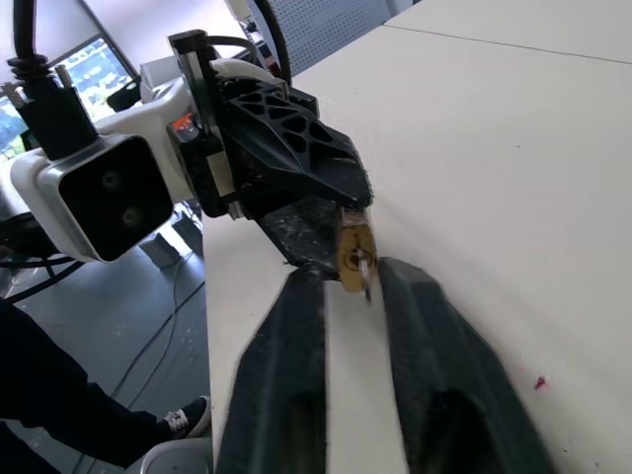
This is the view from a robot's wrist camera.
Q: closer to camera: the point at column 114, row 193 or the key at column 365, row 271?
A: key at column 365, row 271
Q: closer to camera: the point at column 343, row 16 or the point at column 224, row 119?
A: point at column 224, row 119
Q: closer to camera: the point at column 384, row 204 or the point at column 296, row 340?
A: point at column 296, row 340
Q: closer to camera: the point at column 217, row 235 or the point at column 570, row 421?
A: point at column 570, row 421
